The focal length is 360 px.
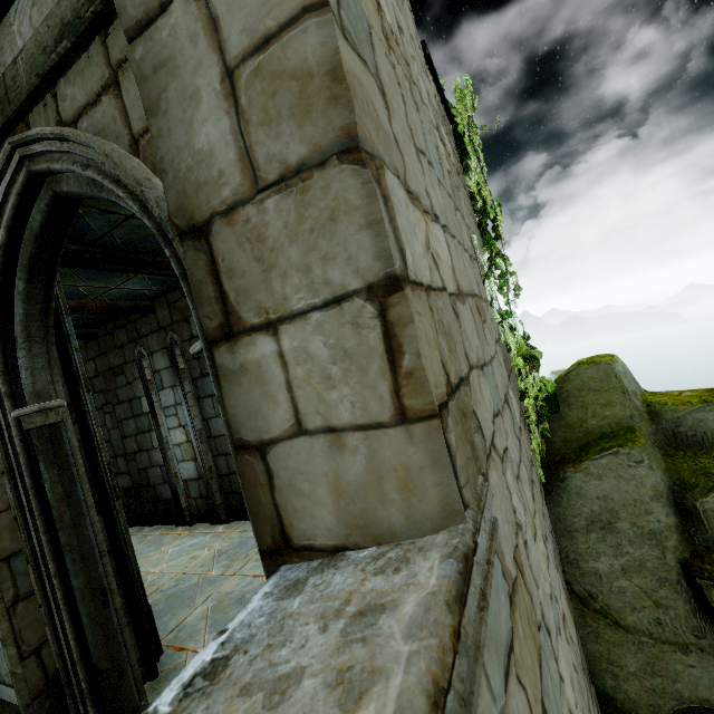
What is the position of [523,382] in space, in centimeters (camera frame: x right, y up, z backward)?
(167, -25, -357)

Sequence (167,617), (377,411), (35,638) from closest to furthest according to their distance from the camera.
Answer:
(377,411) < (35,638) < (167,617)

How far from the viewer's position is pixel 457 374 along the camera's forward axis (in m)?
1.30

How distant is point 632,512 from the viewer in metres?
3.01

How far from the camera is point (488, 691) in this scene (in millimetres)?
755

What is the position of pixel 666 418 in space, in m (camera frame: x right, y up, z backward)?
(2.83, -0.57, -3.26)

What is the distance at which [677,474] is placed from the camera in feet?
9.84

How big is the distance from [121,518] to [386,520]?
348cm

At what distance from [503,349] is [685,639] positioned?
8.60 feet

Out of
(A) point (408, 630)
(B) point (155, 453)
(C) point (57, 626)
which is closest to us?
(A) point (408, 630)

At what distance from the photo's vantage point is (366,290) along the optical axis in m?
0.94

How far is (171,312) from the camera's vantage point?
646 centimetres

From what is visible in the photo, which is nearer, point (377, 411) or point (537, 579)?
point (377, 411)

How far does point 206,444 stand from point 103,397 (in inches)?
120

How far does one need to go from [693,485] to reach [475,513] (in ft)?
10.2

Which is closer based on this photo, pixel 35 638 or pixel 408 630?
pixel 408 630

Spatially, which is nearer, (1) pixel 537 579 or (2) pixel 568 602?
(1) pixel 537 579

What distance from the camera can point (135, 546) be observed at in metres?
6.53

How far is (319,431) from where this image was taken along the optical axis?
3.44ft

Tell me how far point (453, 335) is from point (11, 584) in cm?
366

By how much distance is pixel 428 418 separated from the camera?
917mm

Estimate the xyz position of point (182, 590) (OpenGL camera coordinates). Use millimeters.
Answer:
(-2205, -2951, -4508)

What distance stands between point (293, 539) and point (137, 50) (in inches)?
65.0
